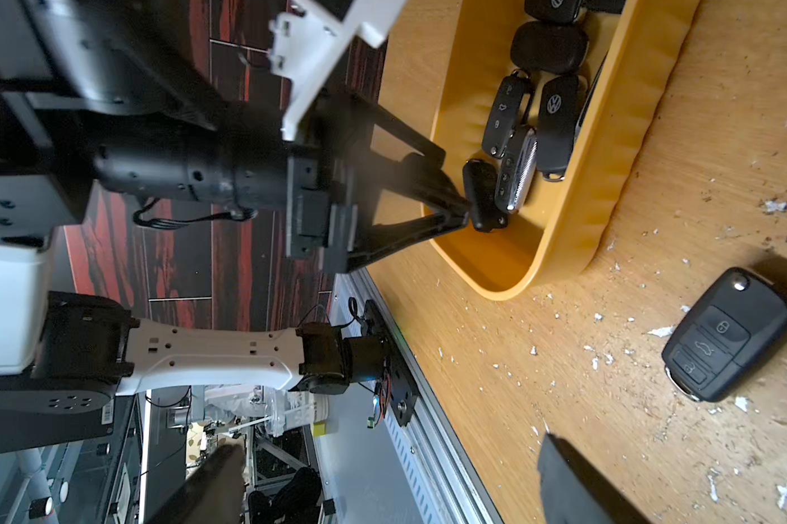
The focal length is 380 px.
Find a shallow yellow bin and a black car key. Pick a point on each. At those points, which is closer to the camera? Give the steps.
Shallow yellow bin: pixel (545, 246), depth ≈ 21.5 cm
Black car key: pixel (732, 330), depth ≈ 17.6 cm
Compare the depths: 17.6 < 21.5
Closer to the camera: black car key
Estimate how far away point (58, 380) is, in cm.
33.0
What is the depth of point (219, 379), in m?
0.448
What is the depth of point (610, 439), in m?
0.250
